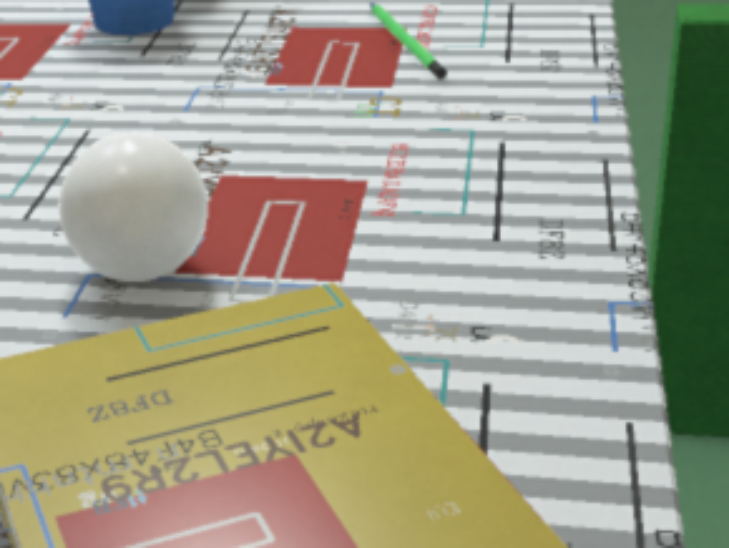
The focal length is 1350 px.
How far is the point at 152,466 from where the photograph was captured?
446 millimetres

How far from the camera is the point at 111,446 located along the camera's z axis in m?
0.456

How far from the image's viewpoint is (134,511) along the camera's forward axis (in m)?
0.426

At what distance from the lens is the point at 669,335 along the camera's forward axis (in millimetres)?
1993

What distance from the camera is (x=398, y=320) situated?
0.577 metres

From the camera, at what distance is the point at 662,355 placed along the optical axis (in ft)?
6.599

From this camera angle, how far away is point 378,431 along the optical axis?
46.4cm
